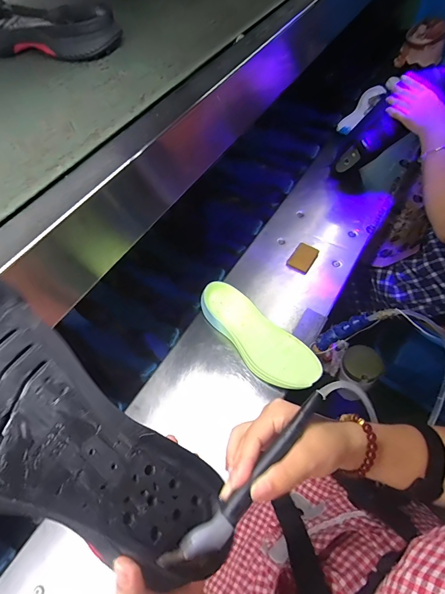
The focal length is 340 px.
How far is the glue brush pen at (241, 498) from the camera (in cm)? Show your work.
Edges: (322, 396), (163, 567)
Actual size across the view ~ 18.3 cm
Size in the image = sqrt((322 - 163)**2 + (567 - 396)**2) = 233 px
Depth = focal length * actual size / size in the image = 340 * 18.3 / 233 = 26.7 cm
